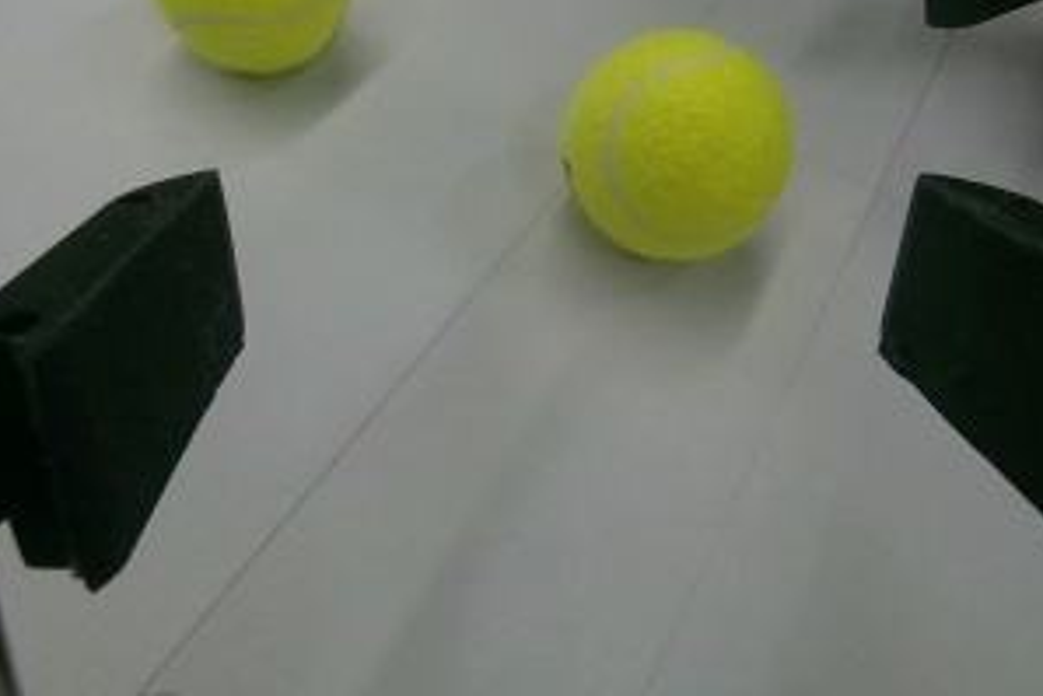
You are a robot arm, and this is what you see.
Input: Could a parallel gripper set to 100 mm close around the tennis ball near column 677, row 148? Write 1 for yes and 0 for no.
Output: 1
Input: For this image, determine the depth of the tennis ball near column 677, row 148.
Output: 196 mm.
